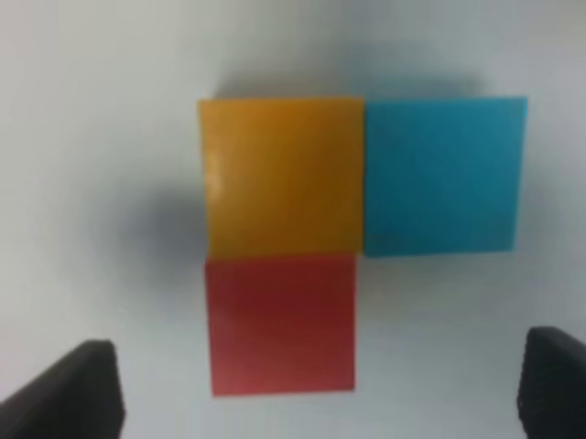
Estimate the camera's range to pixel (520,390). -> 120 millimeters.
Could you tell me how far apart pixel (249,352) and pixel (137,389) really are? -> 66 millimeters.
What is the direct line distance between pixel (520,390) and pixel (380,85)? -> 89 millimeters.
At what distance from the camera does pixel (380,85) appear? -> 159 millimeters.
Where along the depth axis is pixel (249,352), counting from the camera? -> 134 millimeters.
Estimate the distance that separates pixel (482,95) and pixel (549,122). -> 22 millimeters.
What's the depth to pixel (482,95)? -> 161 millimeters.
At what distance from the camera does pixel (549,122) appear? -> 164 millimeters.
